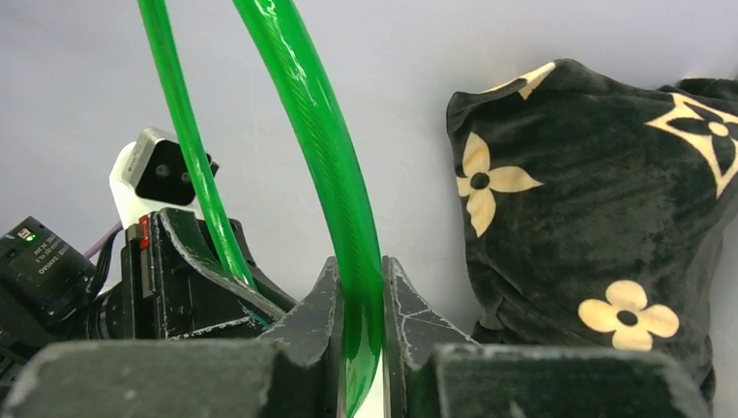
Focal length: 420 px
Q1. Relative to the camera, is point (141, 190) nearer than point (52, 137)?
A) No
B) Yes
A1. B

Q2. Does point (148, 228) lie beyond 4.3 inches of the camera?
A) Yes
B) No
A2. A

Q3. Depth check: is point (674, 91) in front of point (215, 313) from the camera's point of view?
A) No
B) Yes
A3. A

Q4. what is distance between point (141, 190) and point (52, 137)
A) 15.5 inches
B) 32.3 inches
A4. A

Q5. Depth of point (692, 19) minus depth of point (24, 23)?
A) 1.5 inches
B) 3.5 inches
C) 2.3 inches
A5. B

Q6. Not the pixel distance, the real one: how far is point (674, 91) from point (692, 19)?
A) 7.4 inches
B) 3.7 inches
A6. B

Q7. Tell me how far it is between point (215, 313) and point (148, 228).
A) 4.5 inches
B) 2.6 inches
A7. B

